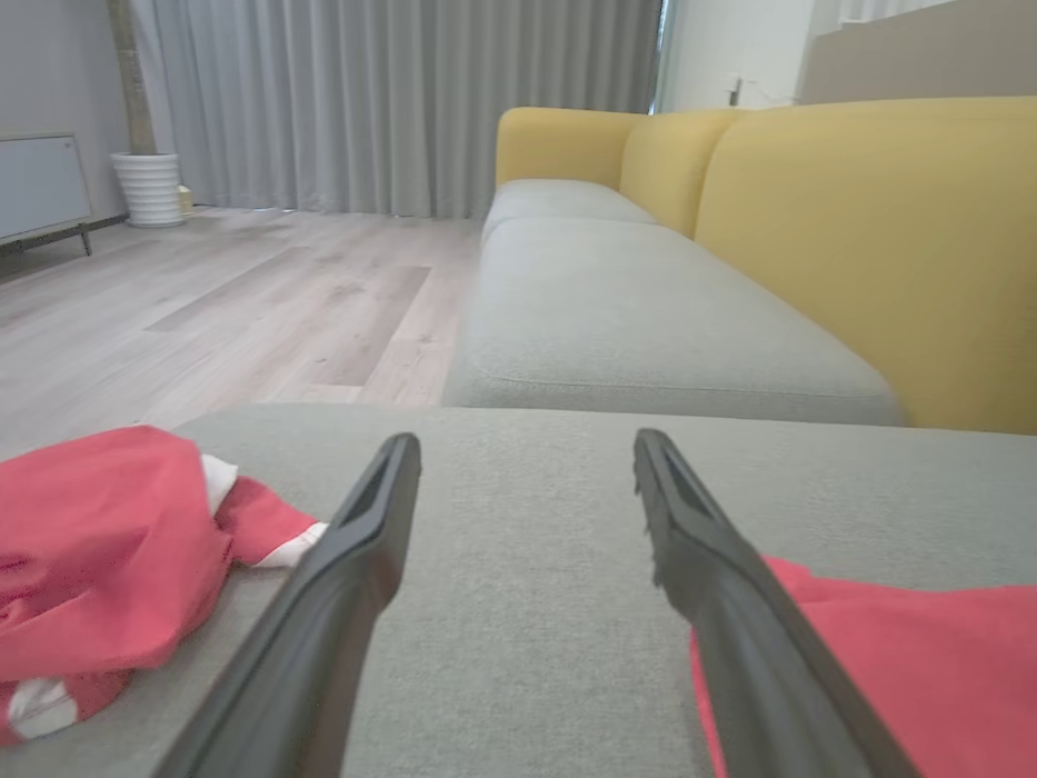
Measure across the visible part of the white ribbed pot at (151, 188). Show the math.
Actual span ≈ 27.4 cm
Edge pixels: (123, 191), (178, 186)
Span in pixels = √((178 - 123)² + (191 - 186)²) = 55 px
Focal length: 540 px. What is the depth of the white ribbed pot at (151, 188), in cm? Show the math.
Depth = focal length · actual span / span in pixels = 540 · 27.4 / 55 = 269.0 cm
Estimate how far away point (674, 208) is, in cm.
173.7
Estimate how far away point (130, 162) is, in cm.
276.6
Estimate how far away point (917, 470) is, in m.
0.399
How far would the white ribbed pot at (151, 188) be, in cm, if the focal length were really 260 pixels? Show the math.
Depth = focal length · actual span / span in pixels = 260 · 27.4 / 55 = 129.5 cm
